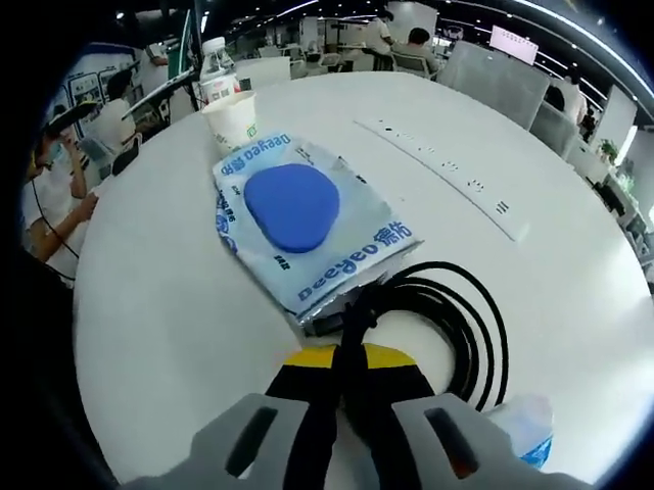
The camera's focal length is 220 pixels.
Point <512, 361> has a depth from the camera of 12.2 centimetres.
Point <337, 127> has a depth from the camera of 30.7 centimetres.
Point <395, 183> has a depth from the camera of 22.9 centimetres.
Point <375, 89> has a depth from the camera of 47.3 centimetres.
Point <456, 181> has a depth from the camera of 24.0 centimetres.
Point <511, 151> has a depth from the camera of 33.0 centimetres.
